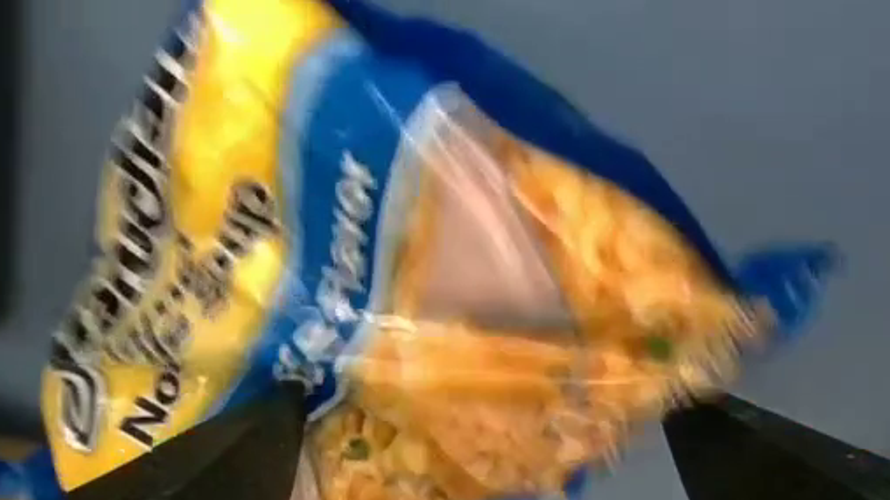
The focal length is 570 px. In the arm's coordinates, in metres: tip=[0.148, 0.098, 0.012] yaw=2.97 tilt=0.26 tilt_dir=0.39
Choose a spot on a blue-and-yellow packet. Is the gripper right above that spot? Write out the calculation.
Blue-and-yellow packet: pixel (415, 264)
Going straight down, the gripper lands at: (500, 410)
Error right in the image ≈ -0.014 m
Error up in the image ≈ 0.030 m
Image right, in the arm's axes = (cos(yaw), sin(yaw)) = (cos(2.97), sin(2.97)) = (-0.985, 0.171)
Image up, in the arm's axes = (-sin(yaw), cos(yaw)) = (-0.171, -0.985)
Move = error right × image right + error up × image up = -0.014 × (-0.985, 0.171) + 0.030 × (-0.171, -0.985) = (0.009, -0.032) m
Target = tip + move = (0.148, 0.098) + (0.009, -0.032) = (0.157, 0.066) m
Distance to move = √(0.009² + (-0.032)²) = 0.033 m
Lined up (within 0.02 m)? 0.033 ≥ 0.02, so no
